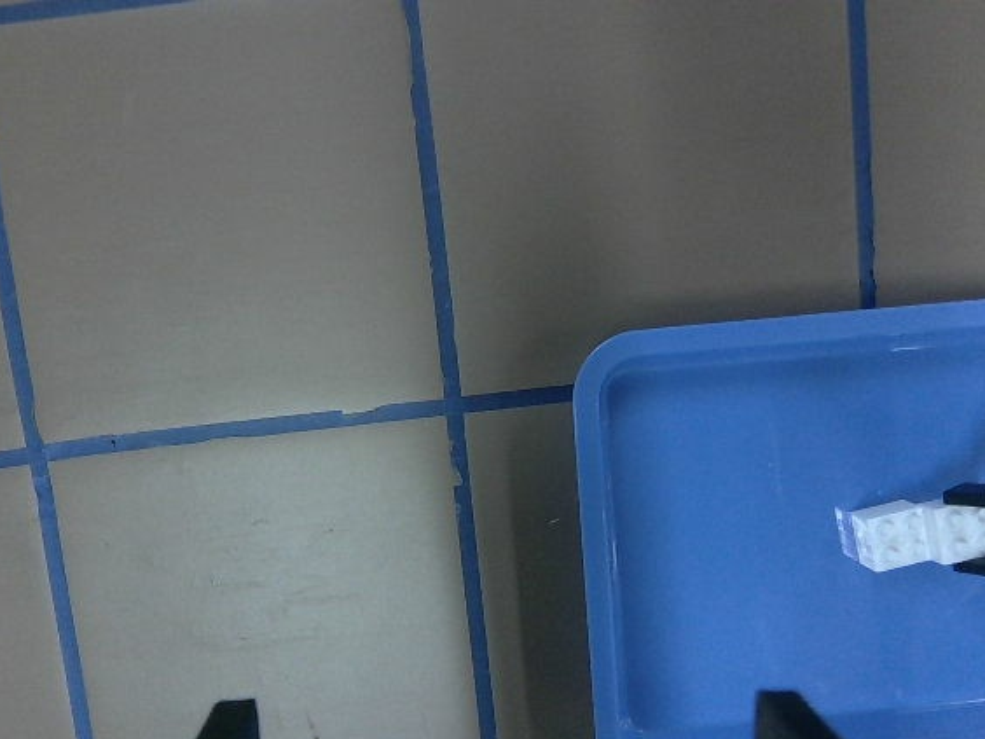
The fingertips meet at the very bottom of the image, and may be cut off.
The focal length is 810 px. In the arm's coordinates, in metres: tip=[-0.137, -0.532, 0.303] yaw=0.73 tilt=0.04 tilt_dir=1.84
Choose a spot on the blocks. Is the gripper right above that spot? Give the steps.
Blocks: at (907, 533)
Spot straight below the gripper: (453, 481)
Gap right in the picture ~ 0.254 m
Gap up in the picture ~ -0.031 m
Picture right, in the arm's axes = (cos(yaw), sin(yaw)) = (cos(0.73), sin(0.73)) = (0.745, 0.667)
Picture up, in the arm's axes = (-sin(yaw), cos(yaw)) = (-0.667, 0.745)
Move = gap right * picture right + gap up * picture up = 0.254 * (0.745, 0.667) + (-0.031) * (-0.667, 0.745) = (0.210, 0.146) m
Goal = tip + move = (-0.137, -0.532) + (0.210, 0.146) = (0.073, -0.386) m
Distance to move = sqrt(0.210**2 + 0.146**2) = 0.256 m
Lined up (within 0.02 m)? 0.256 >= 0.02, so no
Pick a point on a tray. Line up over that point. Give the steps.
Tray: at (695, 575)
Spot straight below the gripper: (453, 481)
Gap right in the picture ~ 0.142 m
Gap up in the picture ~ -0.059 m
Picture right, in the arm's axes = (cos(yaw), sin(yaw)) = (cos(0.73), sin(0.73)) = (0.745, 0.667)
Picture up, in the arm's axes = (-sin(yaw), cos(yaw)) = (-0.667, 0.745)
Move = gap right * picture right + gap up * picture up = 0.142 * (0.745, 0.667) + (-0.059) * (-0.667, 0.745) = (0.145, 0.051) m
Goal = tip + move = (-0.137, -0.532) + (0.145, 0.051) = (0.008, -0.481) m
Distance to move = sqrt(0.145**2 + 0.051**2) = 0.154 m
Already lined up (within 0.02 m)? 0.154 >= 0.02, so no
